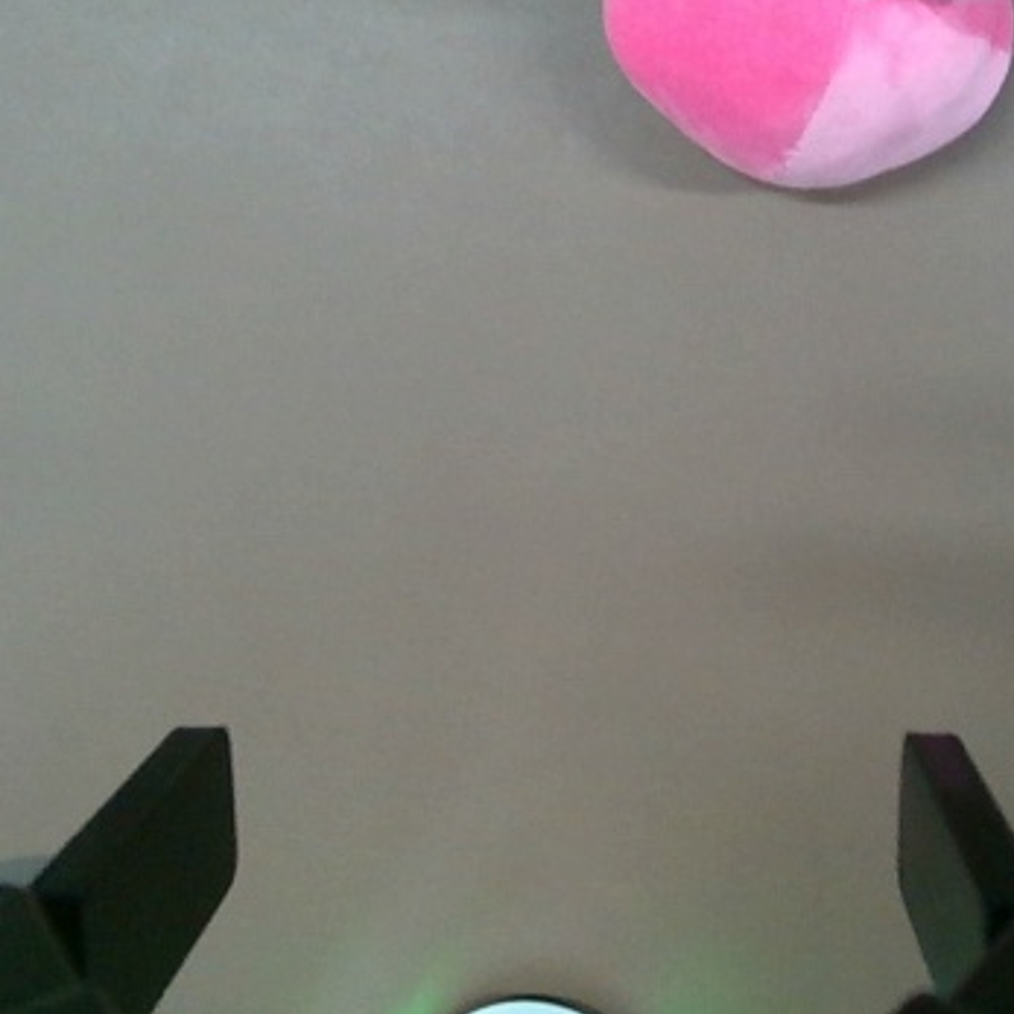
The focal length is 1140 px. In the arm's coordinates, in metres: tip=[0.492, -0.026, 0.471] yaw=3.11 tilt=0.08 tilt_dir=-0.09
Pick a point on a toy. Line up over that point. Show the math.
Toy: at (810, 7)
Spot straight below the gripper: (689, 423)
Gap right in the picture ≈ 0.056 m
Gap up in the picture ≈ 0.181 m
Picture right, in the arm's axes = (cos(yaw), sin(yaw)) = (cos(3.11), sin(3.11)) = (-1.000, 0.032)
Picture up, in the arm's axes = (-sin(yaw), cos(yaw)) = (-0.032, -1.000)
Move = gap right · picture right + gap up · picture up = 0.056 · (-1.000, 0.032) + 0.181 · (-0.032, -1.000) = (-0.062, -0.179) m
Goal = tip + move = (0.492, -0.026) + (-0.062, -0.179) = (0.430, -0.205) m
Distance to move = √((-0.062)² + (-0.179)²) = 0.189 m
Lined up already (within 0.02 m)? 0.189 ≥ 0.02, so no
